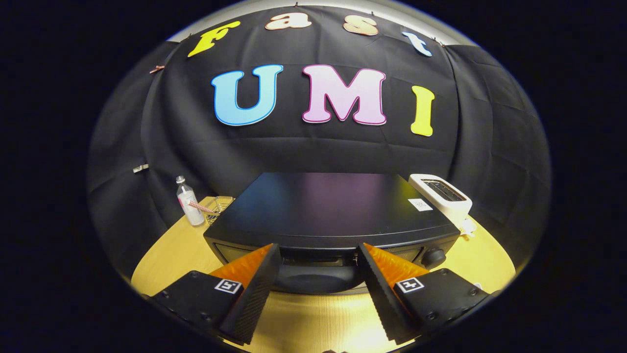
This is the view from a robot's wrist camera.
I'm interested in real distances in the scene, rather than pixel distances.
how far away is the point at (356, 93) from the point at (201, 143)
27.9 inches
What depth would a depth sensor at the camera report for the point at (207, 189)?
25.2 inches
For this image, determine the depth of the point at (199, 261).
11.0 inches
Tell me how far into the scene the point at (201, 143) sits, measured from the camera.
21.4 inches
Compute the norm of the vector from the point at (199, 261) to the point at (427, 97).
46.3 inches
How far is the point at (210, 201) from where the picture was taken?
22.6 inches
Of the point at (427, 97) and the point at (235, 270), which has the smaller depth?
the point at (235, 270)
